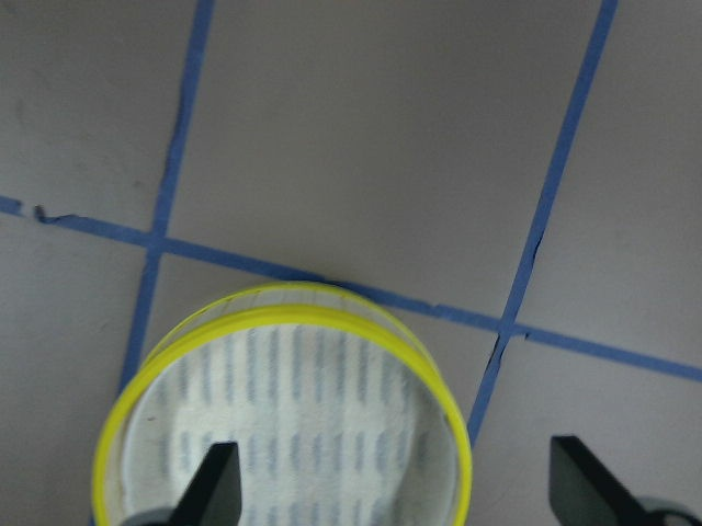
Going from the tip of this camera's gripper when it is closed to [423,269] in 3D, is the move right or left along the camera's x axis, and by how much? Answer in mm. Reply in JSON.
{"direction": "right", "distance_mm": 33}

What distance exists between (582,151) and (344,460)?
254 mm

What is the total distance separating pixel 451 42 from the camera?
312mm

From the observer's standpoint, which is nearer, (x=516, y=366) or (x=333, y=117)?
(x=333, y=117)

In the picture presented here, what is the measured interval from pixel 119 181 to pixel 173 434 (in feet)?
0.53

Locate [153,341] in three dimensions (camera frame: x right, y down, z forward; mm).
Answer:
(-135, 54, 336)

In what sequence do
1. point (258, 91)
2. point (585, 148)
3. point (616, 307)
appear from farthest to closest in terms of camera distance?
1. point (616, 307)
2. point (585, 148)
3. point (258, 91)

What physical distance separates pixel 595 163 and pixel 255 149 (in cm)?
22.1

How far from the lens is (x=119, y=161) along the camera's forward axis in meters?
0.31

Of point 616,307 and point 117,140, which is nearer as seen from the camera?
point 117,140

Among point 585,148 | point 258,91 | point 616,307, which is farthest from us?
point 616,307

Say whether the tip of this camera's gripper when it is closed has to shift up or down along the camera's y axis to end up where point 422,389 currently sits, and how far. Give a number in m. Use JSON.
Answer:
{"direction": "down", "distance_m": 0.022}

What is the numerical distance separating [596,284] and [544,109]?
0.408 feet

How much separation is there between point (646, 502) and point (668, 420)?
67 mm

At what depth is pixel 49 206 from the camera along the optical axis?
315mm

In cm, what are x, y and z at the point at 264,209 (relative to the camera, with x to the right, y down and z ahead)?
(-5.9, -3.2, 32.4)

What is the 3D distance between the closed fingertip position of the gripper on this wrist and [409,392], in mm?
164

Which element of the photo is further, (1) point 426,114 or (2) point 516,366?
(2) point 516,366

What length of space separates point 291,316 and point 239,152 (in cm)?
10.9

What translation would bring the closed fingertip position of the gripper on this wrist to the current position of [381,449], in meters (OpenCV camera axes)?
(0.004, 0.063, 0.169)

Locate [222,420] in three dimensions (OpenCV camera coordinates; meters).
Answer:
(-0.084, 0.100, 0.315)

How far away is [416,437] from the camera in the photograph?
0.33 m

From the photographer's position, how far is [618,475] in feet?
1.24

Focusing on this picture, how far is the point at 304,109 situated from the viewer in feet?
1.03

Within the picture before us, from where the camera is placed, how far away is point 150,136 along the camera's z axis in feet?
1.02

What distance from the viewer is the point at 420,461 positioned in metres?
0.33

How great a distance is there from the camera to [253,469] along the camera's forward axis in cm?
32.3
